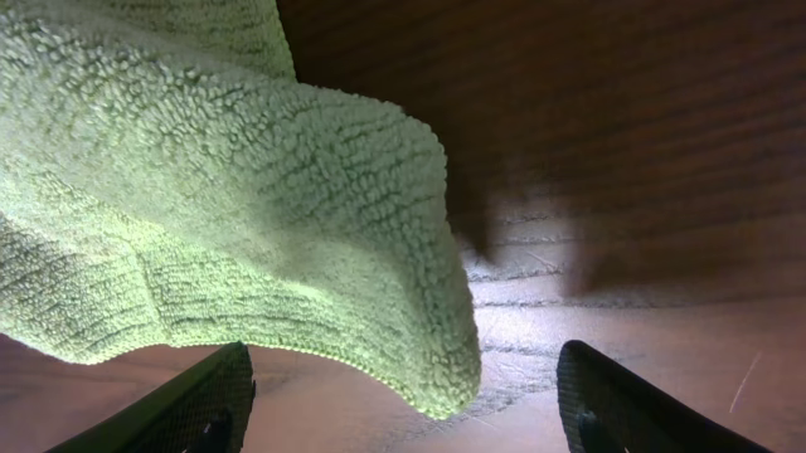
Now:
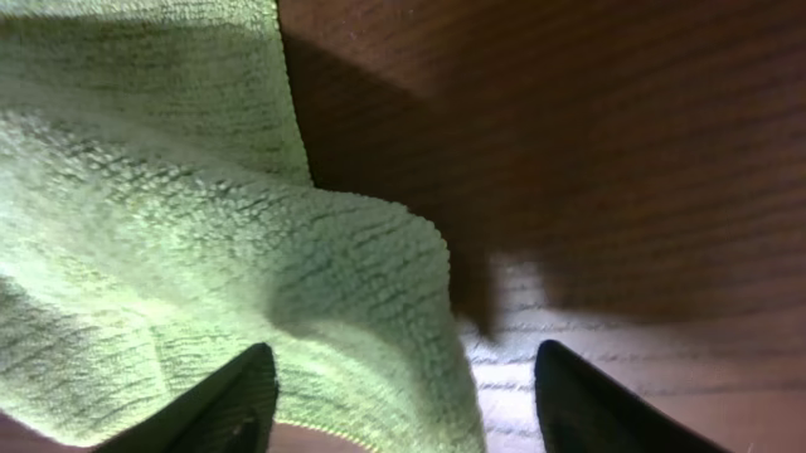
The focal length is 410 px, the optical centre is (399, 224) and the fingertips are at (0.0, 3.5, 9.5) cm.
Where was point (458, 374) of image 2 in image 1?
[454, 283]
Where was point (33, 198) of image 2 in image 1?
out of view
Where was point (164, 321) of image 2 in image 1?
[150, 247]
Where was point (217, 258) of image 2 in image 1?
[189, 156]
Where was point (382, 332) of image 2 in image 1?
[373, 237]
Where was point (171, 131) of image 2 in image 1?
[137, 25]
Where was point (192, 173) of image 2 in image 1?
[155, 58]
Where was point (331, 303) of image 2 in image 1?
[317, 205]
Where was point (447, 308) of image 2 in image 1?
[443, 216]
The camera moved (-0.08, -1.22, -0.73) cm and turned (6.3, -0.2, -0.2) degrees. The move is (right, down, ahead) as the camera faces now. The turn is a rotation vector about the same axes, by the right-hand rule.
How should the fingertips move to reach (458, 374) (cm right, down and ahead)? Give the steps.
Same point in image 1: (454, 283)
Lens distortion: small
Corrected for the turn = (454, 283) rotated by (-6.3, 0.2, 0.2) degrees = (456, 330)
Parallax in y = 330 − 374 = -44 px
Pixels from centre = 330 − 224 = 106 px
Depth = (focal length × move down − pixels from centre × move ahead) / parallax = (410 × (-1.22) − 106 × (-0.73)) / (-44) = (-500.2 − (-77.38)) / (-44) = -422.82 / (-44) = 9.6 cm
Right of the camera = (x − centre x) × depth / focal length = (458 − 399) × 9.6 / 410 = 1.4 cm
Down from the camera = (y − centre y) × depth / focal length = (374 − 224) × 9.6 / 410 = 3.5 cm
From the fingertips = (right, down, depth) − fingertips = (1.4, 3.5, 9.6) − (0.0, 3.5, 9.5) = (1.4, 0.0, 0.1) cm
Would closing now pinch that exact spot? yes
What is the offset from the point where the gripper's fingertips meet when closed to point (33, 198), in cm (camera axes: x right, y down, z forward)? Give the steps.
Same point in image 1: out of view, so can't triangulate
Depth by eye ≈ 9.0 cm
Right of the camera = (x − centre x) × depth / focal length = (33 − 399) × 9.0 / 410 = -8.0 cm
Down from the camera = (y − centre y) × depth / focal length = (198 − 224) × 9.0 / 410 = -0.6 cm
From the fingertips = (right, down, depth) − fingertips = (-8.0, -0.6, 9.0) − (0.0, 3.5, 9.5) = (-8.0, -4.1, -0.5) cm
Would closing now pinch that exact spot? no
